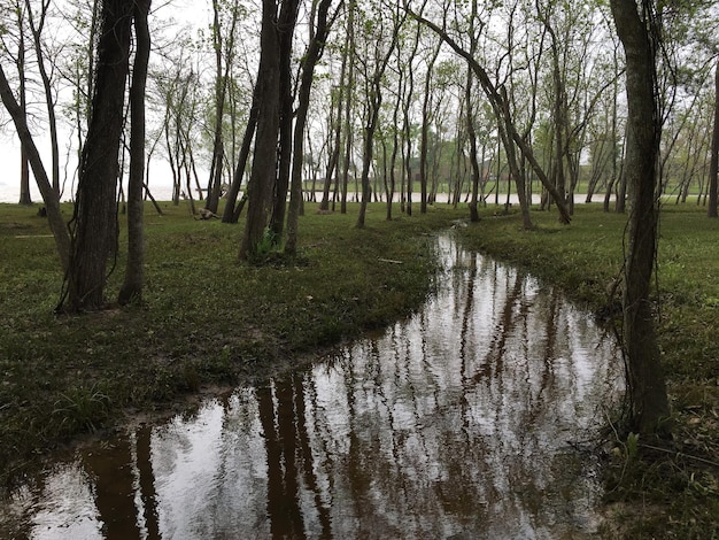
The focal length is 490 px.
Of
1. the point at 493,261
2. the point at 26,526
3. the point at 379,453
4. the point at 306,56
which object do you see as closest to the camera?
the point at 26,526

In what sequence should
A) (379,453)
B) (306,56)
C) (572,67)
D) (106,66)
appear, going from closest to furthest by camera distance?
(379,453), (106,66), (306,56), (572,67)

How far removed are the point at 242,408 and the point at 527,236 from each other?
53.9ft

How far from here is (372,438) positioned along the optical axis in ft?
17.0

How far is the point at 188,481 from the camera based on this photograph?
4.44m

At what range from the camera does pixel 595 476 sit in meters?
4.33

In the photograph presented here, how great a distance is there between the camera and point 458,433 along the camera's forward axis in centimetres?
524

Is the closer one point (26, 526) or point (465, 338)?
point (26, 526)

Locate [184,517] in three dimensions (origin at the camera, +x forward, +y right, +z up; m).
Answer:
(3.93, -1.39, -1.97)

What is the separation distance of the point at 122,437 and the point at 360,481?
265cm

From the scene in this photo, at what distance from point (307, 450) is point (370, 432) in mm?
745

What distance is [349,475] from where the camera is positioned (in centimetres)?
448

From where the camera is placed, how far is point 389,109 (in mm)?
39000

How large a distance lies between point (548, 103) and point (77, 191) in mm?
35858

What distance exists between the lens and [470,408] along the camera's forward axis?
19.3ft

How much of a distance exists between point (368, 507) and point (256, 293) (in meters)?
6.32

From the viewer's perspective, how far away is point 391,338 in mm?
8812

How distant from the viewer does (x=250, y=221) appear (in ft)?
42.4

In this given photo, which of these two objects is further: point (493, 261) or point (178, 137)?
point (178, 137)

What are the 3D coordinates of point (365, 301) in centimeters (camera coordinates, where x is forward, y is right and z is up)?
(1027, 13, -66)

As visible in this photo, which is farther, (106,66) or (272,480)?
(106,66)

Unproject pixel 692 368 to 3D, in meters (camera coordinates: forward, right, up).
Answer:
(6.11, 4.11, -1.21)

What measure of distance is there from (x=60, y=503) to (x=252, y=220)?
30.8 feet
